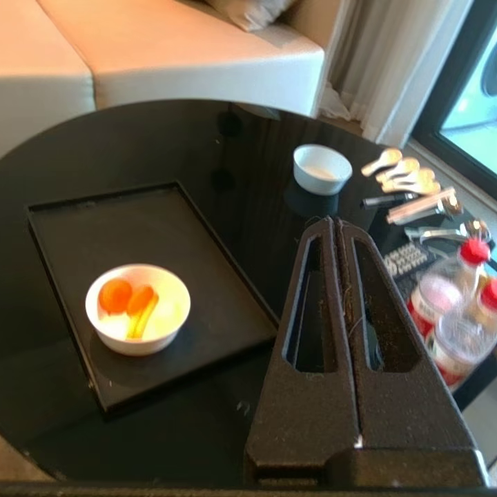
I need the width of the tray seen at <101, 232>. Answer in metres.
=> around 0.247 m
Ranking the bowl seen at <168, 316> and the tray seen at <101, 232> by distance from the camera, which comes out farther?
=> the tray
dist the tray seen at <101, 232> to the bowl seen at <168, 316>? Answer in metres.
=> around 0.202 m
